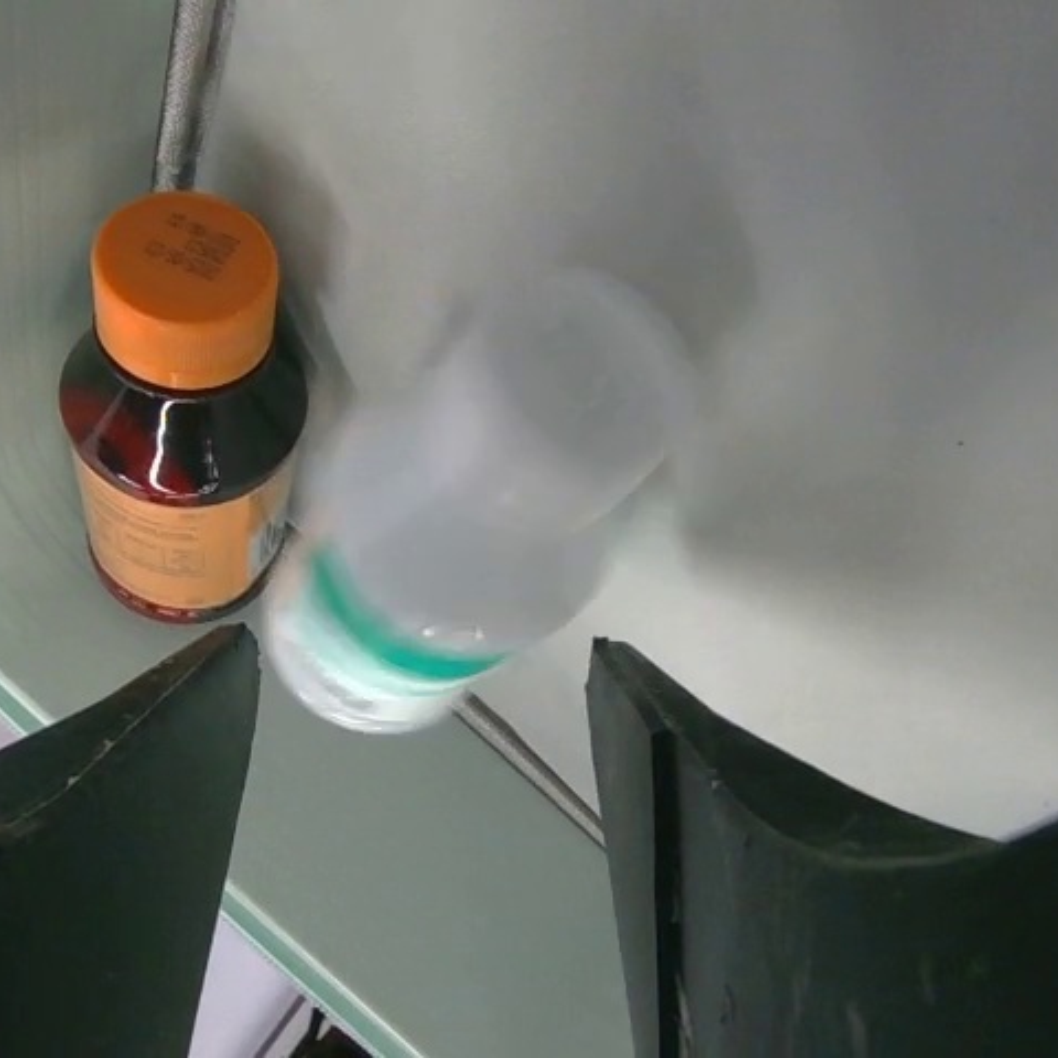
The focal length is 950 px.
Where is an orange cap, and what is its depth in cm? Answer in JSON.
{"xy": [186, 274], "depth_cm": 14.2}
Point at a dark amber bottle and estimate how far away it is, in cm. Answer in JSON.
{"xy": [179, 384], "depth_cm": 14.8}
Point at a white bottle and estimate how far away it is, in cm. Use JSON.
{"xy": [395, 616], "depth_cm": 15.9}
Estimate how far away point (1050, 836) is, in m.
0.037
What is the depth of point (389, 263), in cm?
15.3
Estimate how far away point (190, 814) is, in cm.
10.9
